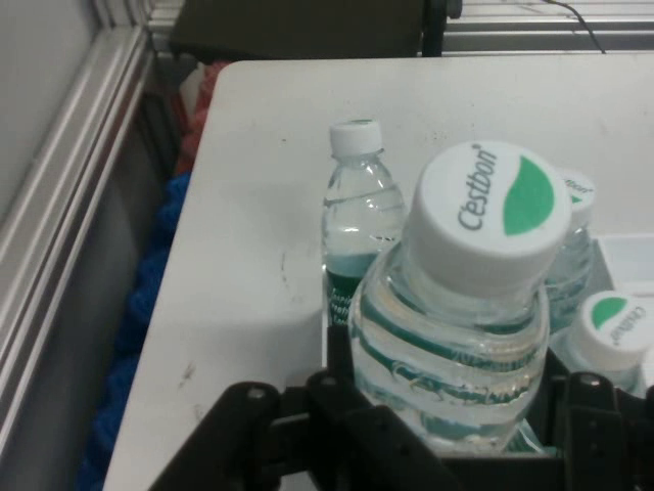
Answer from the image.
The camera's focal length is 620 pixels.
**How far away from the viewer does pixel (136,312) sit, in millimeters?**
around 790 millimeters

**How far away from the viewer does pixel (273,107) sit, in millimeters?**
around 732 millimeters

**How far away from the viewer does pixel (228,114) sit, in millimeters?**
around 730 millimeters

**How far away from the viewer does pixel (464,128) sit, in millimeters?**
around 684 millimeters

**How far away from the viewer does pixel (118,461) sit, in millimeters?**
around 469 millimeters

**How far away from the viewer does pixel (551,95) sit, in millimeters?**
around 708 millimeters

